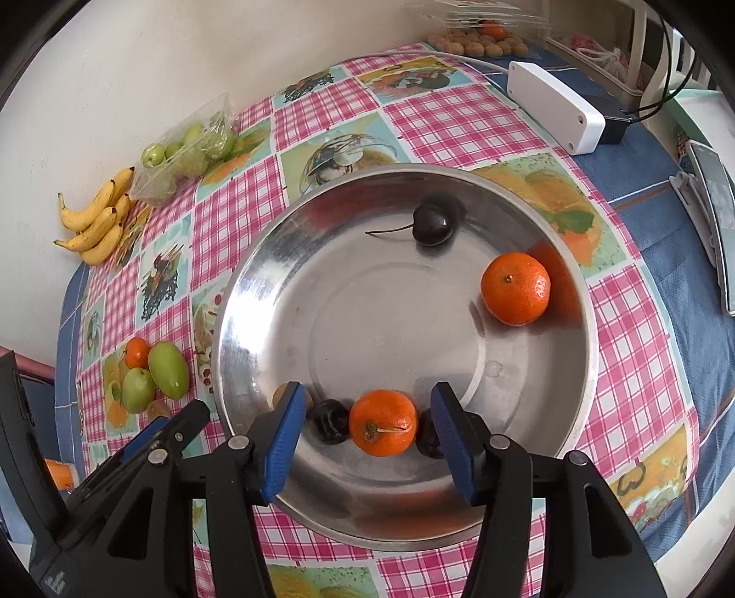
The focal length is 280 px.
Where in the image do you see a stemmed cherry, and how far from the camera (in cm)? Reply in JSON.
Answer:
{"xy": [432, 223], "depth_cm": 16.9}

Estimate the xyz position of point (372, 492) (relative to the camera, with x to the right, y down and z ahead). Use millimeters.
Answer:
(4, 108, 148)

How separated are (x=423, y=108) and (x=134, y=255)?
0.434 m

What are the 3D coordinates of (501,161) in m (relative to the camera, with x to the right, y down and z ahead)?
(0.112, -0.127, 0.188)

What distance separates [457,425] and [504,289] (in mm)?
81

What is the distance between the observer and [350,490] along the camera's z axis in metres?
0.150

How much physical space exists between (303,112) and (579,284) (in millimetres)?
348

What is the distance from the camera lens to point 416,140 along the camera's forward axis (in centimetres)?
21.7

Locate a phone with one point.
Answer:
(716, 215)

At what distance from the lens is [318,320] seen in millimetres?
194

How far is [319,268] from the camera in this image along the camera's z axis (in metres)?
0.204

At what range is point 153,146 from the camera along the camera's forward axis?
0.941 ft

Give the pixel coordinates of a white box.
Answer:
[556,107]

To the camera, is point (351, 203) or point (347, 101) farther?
point (347, 101)

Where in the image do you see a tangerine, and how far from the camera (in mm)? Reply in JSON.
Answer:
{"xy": [383, 428], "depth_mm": 130}

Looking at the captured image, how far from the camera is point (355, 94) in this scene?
0.857ft

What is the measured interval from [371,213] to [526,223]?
10.8 cm

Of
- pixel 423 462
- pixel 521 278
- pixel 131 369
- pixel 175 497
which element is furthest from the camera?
pixel 131 369

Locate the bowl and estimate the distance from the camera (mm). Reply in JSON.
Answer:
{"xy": [229, 322], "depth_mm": 181}

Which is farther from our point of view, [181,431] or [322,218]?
[322,218]

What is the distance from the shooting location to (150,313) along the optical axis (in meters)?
0.261

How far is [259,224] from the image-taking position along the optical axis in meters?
0.239
